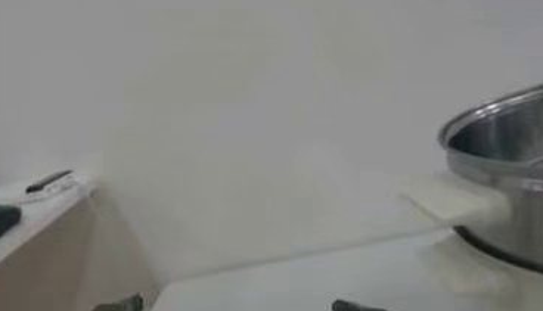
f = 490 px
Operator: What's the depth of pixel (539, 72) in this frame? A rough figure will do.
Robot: 70 cm.
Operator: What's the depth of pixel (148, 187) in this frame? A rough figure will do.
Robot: 77 cm.
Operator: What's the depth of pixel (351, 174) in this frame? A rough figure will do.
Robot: 75 cm.
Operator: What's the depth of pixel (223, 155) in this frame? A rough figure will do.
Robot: 75 cm.
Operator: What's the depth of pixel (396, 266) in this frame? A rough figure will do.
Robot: 67 cm.
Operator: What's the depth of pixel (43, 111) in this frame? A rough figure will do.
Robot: 76 cm.
